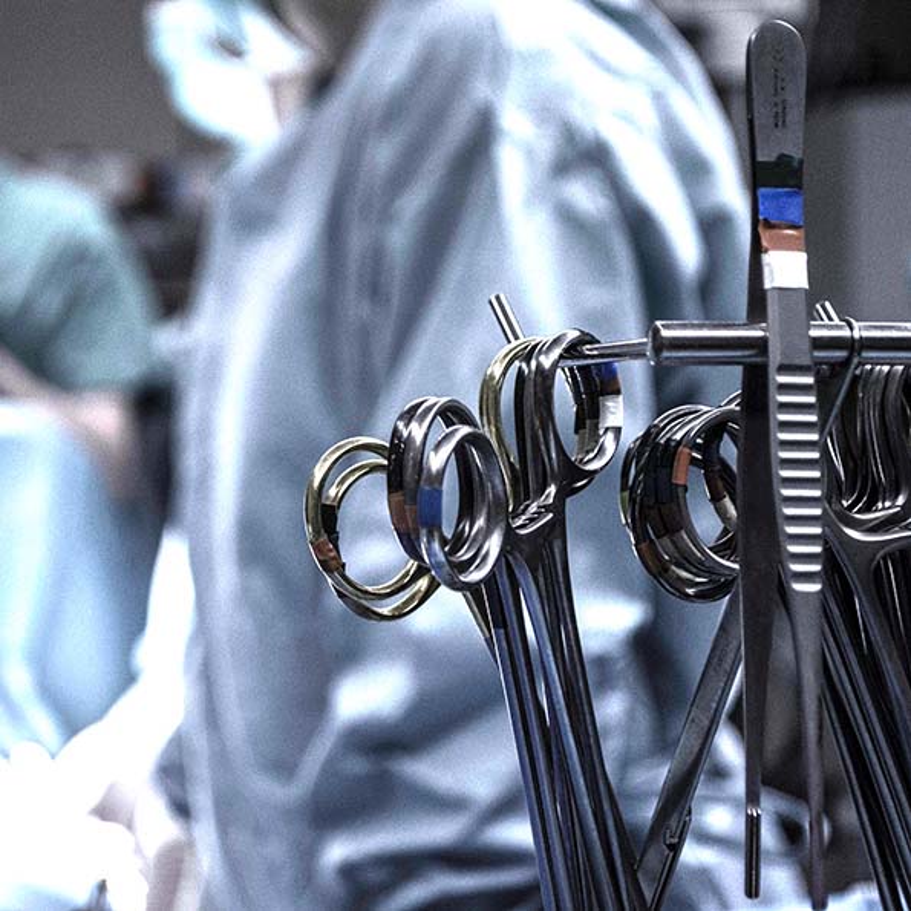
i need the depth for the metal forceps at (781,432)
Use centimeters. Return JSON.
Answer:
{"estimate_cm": 48.9}
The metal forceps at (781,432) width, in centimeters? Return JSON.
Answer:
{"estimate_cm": 1.6}
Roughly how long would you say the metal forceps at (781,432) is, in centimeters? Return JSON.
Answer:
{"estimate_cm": 19.5}
